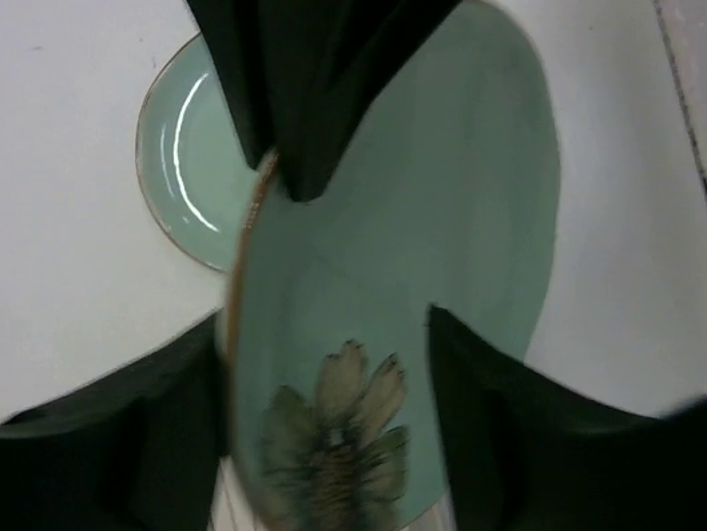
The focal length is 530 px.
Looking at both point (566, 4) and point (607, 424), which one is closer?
point (607, 424)

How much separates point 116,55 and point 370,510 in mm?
397

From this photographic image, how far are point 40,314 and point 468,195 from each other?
364mm

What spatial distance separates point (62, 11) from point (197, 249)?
0.775 ft

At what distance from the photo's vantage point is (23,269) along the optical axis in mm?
421

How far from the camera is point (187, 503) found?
0.101m

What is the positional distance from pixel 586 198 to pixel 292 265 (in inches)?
11.75

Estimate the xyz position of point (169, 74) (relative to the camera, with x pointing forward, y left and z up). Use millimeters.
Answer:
(399, 142, 147)

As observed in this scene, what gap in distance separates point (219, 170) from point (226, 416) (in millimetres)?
301

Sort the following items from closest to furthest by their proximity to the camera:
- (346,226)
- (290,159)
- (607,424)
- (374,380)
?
(607,424)
(290,159)
(346,226)
(374,380)

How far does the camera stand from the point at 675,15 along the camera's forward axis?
0.368m

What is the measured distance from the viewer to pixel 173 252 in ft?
1.333

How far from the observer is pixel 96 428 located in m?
0.068

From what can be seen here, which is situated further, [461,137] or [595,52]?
[595,52]

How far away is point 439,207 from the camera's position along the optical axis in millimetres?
204

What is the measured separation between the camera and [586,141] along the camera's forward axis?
1.227 ft

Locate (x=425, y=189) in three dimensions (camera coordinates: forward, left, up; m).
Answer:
(0.196, -0.027, 0.029)

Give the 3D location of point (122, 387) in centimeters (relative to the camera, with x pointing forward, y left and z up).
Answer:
(8.9, 3.9, -2.1)

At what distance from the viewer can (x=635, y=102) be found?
0.371 m

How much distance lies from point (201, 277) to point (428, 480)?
245 millimetres

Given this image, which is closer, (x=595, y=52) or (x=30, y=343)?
(x=595, y=52)

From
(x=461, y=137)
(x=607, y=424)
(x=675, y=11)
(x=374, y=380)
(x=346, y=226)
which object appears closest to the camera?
(x=607, y=424)

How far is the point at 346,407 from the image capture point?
174 millimetres
